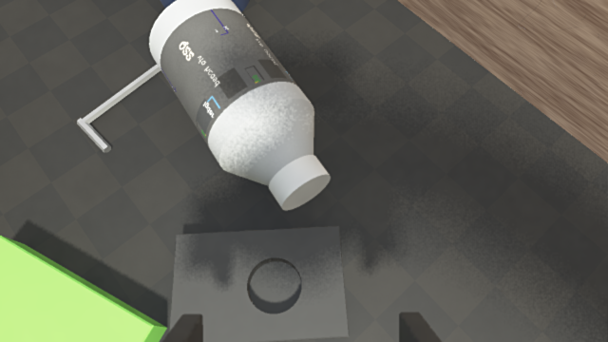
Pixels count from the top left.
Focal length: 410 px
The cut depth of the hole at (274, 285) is 1.0 cm.
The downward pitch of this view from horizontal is 66 deg.
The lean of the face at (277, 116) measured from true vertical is 54 deg.
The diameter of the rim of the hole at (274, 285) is 2.8 cm.
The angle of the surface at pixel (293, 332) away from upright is 90 deg.
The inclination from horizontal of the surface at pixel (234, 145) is 57 deg.
